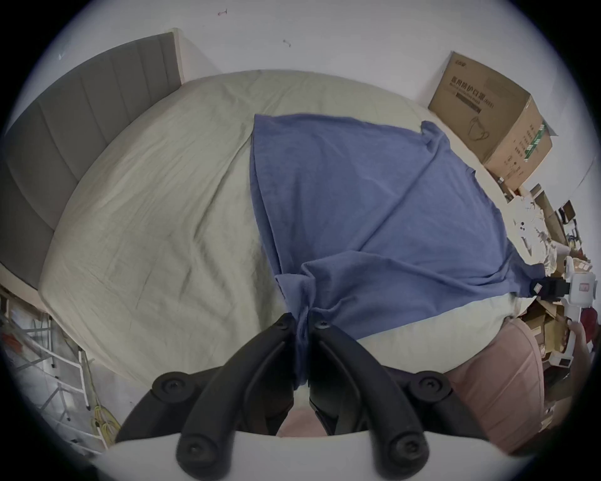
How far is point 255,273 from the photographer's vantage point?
0.569 ft

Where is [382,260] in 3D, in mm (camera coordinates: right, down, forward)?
(89, 21, 180)

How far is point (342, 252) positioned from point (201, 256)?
0.496ft

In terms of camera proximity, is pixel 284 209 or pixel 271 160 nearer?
pixel 284 209

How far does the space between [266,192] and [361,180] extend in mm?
140

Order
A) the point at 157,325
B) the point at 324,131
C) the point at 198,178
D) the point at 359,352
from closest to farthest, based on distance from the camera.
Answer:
the point at 359,352 → the point at 157,325 → the point at 198,178 → the point at 324,131

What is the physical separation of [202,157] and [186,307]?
0.23 meters

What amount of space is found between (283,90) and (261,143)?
1.135ft

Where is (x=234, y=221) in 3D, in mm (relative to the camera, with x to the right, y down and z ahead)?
(-77, -23, 195)

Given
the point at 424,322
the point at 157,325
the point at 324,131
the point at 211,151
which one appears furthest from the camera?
the point at 324,131

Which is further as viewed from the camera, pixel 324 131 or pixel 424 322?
pixel 324 131

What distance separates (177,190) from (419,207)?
36.6 cm

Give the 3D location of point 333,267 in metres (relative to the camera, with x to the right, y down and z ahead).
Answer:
(0.031, 0.025, 0.166)

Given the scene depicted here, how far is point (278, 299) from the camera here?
0.546 feet

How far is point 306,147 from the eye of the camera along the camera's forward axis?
270mm

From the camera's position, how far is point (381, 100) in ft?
1.72

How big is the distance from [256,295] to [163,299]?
104mm

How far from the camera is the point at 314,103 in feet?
1.24

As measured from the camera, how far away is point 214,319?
148 millimetres

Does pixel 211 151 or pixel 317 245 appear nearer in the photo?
pixel 317 245

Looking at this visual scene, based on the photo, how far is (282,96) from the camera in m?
0.39

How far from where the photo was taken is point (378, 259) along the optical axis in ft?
0.59

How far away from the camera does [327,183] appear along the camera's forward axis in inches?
9.24
